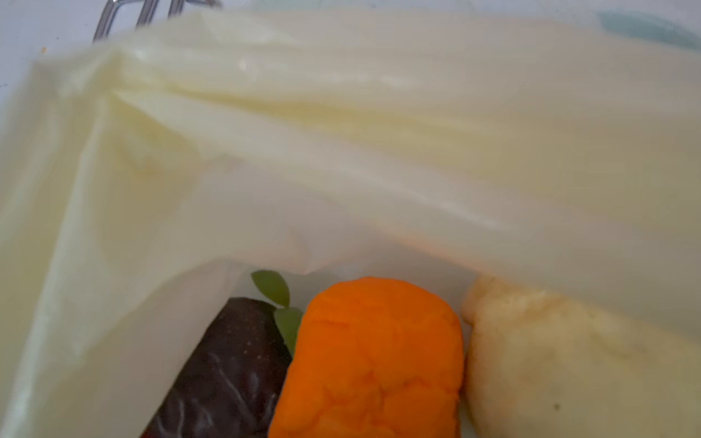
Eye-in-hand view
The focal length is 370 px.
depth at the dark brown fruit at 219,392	10.8 centimetres.
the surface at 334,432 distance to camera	8.5 centimetres.
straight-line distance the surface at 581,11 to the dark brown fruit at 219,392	20.5 centimetres.
